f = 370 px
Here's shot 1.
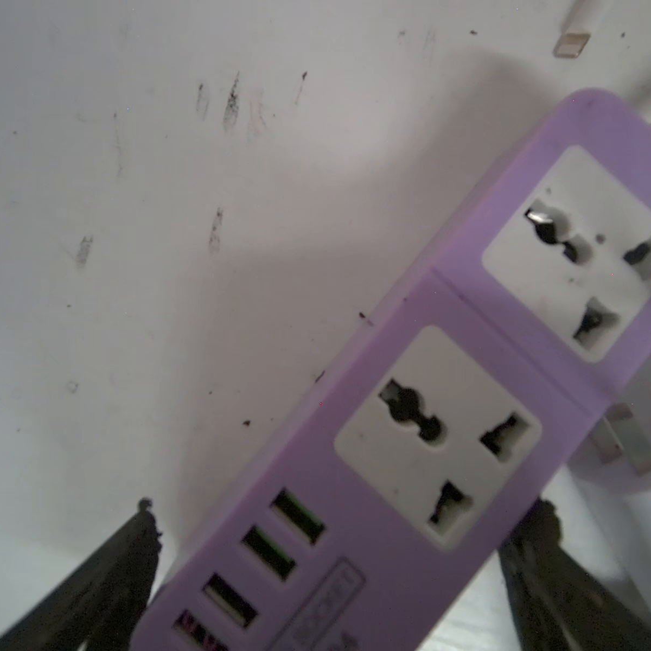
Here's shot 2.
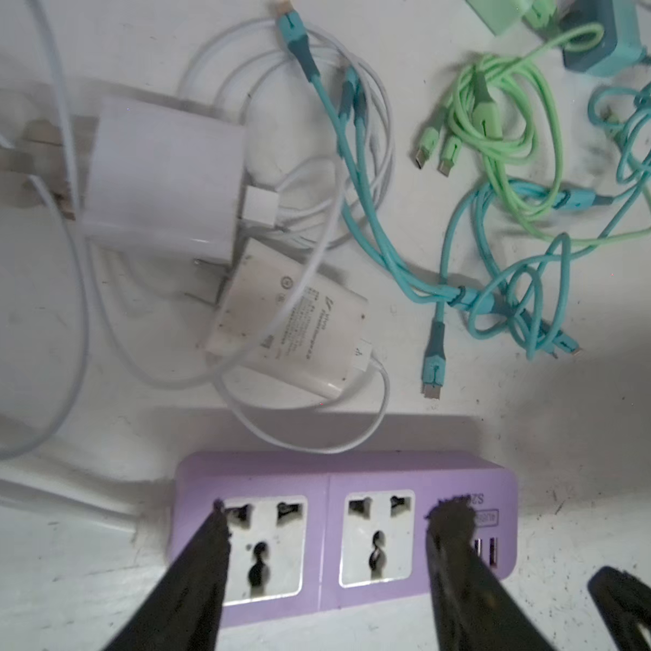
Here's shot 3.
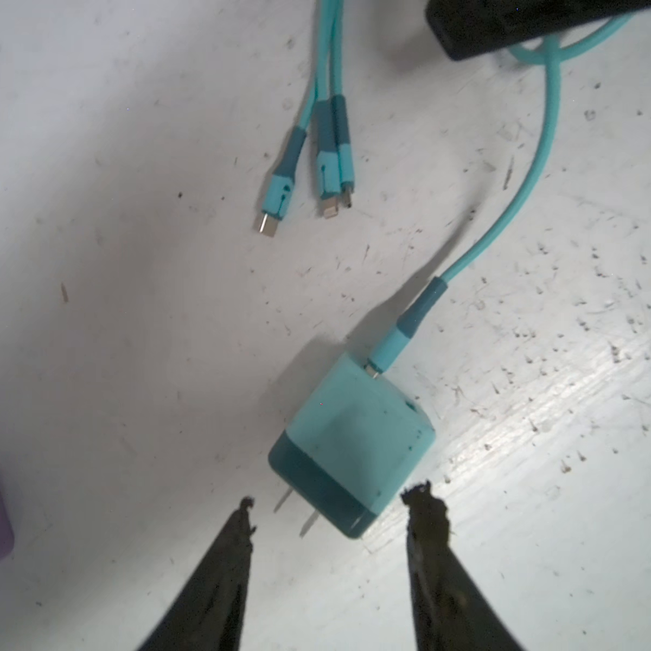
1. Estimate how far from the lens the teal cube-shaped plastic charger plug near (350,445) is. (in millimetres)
120 mm
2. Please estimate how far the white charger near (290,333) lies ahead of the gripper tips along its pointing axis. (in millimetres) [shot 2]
70 mm
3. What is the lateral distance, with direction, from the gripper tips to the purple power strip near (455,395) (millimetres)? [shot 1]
right 29 mm
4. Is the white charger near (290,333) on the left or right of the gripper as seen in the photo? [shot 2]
left
